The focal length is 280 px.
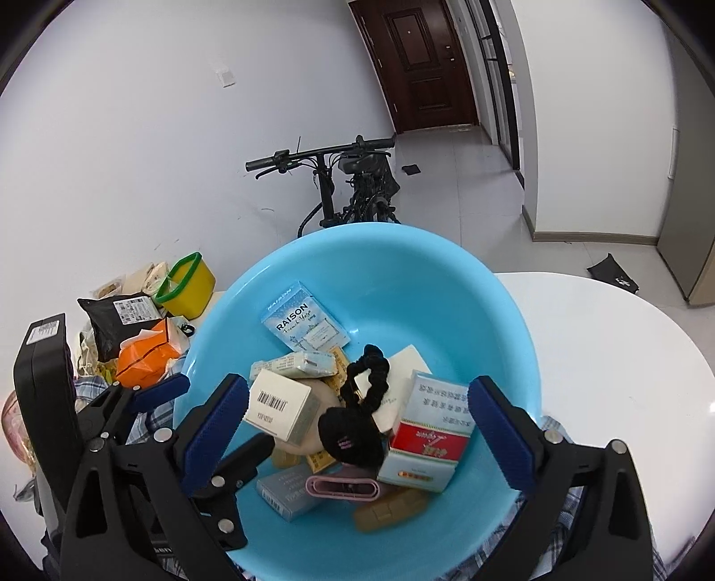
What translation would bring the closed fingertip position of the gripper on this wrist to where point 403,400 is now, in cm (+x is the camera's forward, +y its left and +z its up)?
(6.6, -3.5, -4.0)

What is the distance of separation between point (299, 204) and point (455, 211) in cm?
106.1

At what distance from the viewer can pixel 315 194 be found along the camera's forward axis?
5.142 ft

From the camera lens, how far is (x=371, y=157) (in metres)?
1.195

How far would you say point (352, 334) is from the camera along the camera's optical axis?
12.30 inches

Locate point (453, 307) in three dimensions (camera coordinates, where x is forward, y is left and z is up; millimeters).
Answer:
(201, -75, -6)

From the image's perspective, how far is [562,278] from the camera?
12.16 inches

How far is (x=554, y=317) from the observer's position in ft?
0.916

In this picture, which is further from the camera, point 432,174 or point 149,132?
point 432,174

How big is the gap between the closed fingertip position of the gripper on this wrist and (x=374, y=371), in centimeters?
8.4

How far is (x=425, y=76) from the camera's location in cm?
267.8

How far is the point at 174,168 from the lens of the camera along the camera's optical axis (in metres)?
0.714

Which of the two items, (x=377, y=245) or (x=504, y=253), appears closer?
(x=377, y=245)

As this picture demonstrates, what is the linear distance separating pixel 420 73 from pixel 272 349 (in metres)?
3.983

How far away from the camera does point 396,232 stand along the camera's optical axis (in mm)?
223

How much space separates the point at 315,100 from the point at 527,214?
1593mm

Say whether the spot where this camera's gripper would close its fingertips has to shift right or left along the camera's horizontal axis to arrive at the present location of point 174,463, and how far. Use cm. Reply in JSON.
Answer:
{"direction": "left", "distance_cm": 5.4}

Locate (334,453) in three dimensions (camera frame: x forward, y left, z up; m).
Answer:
(0.189, 0.016, -0.120)

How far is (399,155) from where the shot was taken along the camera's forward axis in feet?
9.370

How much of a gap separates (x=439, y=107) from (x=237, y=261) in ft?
11.748

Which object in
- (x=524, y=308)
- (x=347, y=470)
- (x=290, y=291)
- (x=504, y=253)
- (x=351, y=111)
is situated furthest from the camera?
(x=351, y=111)

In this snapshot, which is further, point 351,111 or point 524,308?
point 351,111

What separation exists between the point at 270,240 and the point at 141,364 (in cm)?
94.1

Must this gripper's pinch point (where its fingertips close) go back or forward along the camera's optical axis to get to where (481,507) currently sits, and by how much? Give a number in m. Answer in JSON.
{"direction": "back", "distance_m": 0.030}

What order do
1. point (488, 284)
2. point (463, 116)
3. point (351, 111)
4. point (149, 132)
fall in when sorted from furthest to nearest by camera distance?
point (463, 116) → point (351, 111) → point (149, 132) → point (488, 284)

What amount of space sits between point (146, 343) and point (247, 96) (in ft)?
3.969

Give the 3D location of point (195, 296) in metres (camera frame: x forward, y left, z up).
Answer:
(0.512, 0.341, 0.006)
